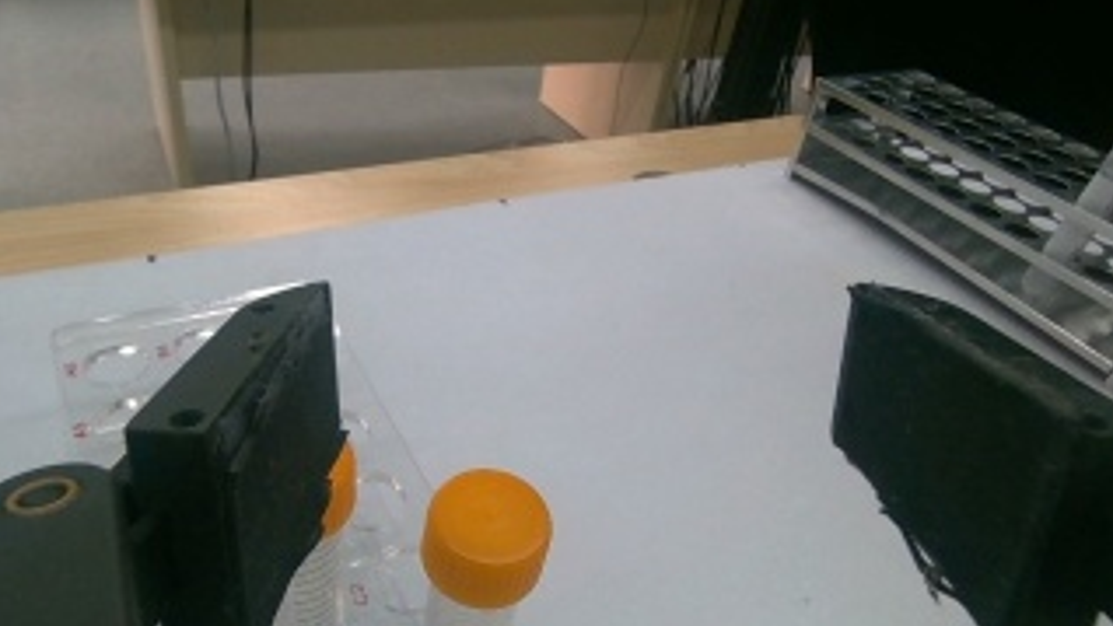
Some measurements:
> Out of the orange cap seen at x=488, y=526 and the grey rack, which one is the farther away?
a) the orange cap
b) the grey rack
b
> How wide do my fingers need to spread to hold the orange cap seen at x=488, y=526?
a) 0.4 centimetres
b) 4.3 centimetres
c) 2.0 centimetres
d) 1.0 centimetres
c
